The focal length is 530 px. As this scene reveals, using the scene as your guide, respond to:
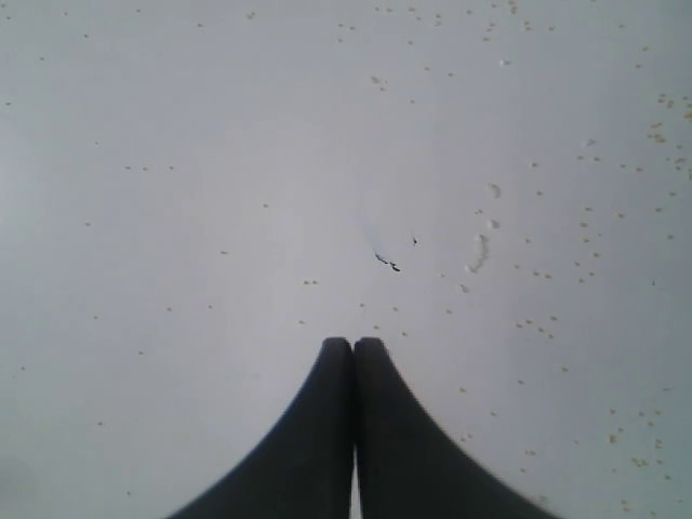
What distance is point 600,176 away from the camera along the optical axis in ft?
0.782

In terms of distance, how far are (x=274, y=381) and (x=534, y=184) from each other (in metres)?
0.158

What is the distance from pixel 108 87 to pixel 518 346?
0.827ft

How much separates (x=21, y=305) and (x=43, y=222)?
4.8 cm

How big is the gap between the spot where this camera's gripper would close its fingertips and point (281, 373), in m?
0.156

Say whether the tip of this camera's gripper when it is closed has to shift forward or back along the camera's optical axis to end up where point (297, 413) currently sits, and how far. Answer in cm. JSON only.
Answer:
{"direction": "back", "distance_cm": 3.5}

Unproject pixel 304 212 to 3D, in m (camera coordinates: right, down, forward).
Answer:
(-0.020, -0.012, 0.268)

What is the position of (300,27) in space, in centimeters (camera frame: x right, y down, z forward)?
(-2.2, -10.6, 27.1)

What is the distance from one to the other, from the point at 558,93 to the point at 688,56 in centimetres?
5.4

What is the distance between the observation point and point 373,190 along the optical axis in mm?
260

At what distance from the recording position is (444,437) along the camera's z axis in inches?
3.08

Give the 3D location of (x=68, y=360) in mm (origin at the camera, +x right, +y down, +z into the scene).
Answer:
(-151, 68, 294)

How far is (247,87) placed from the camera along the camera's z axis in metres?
0.277

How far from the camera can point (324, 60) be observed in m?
0.268

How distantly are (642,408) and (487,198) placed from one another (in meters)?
0.112

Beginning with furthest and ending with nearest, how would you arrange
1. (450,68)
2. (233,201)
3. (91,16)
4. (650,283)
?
(91,16), (233,201), (450,68), (650,283)

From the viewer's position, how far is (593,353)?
23.7 cm

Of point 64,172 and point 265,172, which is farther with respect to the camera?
point 64,172

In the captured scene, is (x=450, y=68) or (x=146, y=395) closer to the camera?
(x=450, y=68)

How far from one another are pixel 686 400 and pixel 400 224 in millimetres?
143

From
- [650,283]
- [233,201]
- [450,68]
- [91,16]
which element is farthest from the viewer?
[91,16]

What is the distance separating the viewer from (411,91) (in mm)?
258

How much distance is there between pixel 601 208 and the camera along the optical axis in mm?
238

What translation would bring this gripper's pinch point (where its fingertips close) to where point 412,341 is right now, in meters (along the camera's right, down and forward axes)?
(0.031, 0.019, 0.135)

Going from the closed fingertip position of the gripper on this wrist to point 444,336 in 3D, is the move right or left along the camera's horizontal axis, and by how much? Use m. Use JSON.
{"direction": "right", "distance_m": 0.046}

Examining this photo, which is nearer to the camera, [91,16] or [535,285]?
[535,285]

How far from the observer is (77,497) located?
0.290 meters
